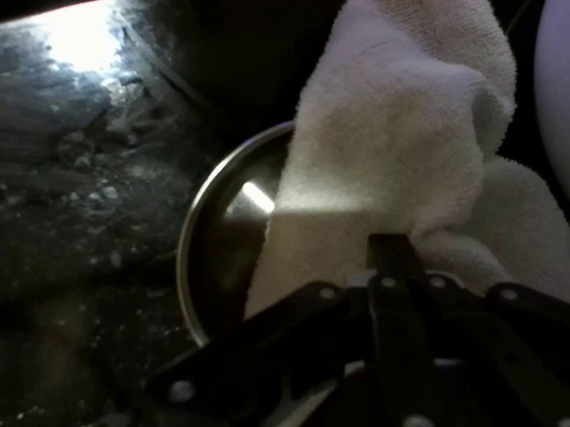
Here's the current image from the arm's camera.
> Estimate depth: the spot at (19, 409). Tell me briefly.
I'd estimate 18.5 centimetres.
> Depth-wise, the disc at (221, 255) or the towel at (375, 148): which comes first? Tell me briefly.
The towel sits closer.
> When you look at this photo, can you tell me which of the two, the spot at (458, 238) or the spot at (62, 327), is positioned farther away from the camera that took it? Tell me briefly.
It would be the spot at (62, 327).
